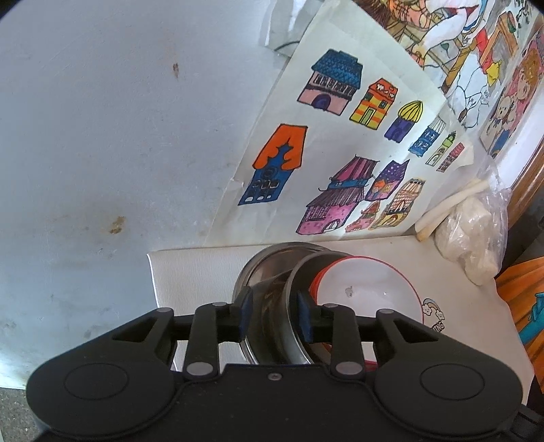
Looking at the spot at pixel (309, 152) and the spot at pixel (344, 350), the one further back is the spot at pixel (309, 152).
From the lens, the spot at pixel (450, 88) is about twenty centimetres away.
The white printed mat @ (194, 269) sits twenty-one centimetres from the camera.
